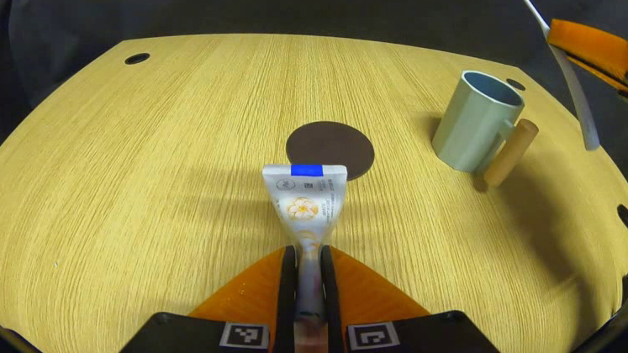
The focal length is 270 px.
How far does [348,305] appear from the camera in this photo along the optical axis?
0.299ft

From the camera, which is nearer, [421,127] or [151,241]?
[151,241]

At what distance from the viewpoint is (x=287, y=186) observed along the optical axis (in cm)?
14.4

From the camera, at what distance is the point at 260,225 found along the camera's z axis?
0.211 meters

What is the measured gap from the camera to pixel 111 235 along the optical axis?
17.9 centimetres

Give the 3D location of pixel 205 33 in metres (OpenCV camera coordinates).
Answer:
(-0.268, -0.387, 0.520)

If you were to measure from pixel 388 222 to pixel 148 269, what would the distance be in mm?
202

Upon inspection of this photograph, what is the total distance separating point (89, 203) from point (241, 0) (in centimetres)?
54.6

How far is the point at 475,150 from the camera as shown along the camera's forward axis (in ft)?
0.803

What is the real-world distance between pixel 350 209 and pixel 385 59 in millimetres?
420

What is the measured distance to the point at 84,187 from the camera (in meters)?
0.206

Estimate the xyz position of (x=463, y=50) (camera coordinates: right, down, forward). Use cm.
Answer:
(43.1, -38.3, 58.3)

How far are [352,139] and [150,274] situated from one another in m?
0.253

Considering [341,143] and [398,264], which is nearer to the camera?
[398,264]

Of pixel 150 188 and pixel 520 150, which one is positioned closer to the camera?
pixel 520 150

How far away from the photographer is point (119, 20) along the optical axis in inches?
16.55

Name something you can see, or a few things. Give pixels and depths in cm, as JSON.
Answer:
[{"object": "toothpaste", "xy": [305, 207], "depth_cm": 14.2}]

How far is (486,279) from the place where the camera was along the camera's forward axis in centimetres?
18.1
